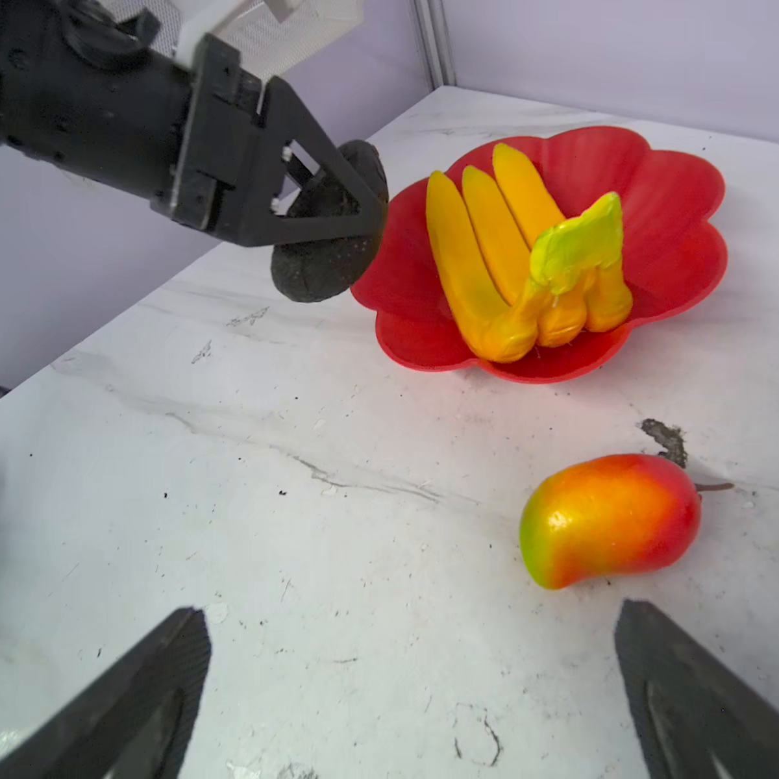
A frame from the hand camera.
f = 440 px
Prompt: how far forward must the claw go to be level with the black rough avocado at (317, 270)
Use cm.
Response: 17.4 cm.

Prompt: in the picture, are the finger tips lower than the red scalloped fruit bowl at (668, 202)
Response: Yes.

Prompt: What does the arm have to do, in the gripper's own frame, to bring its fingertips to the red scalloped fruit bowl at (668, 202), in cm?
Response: 18.6 cm right / 5.2 cm up / 25.9 cm forward.

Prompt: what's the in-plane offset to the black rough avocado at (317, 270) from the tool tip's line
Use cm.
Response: 4.5 cm left / 2.9 cm up.

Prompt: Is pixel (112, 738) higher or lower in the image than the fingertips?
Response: Lower.

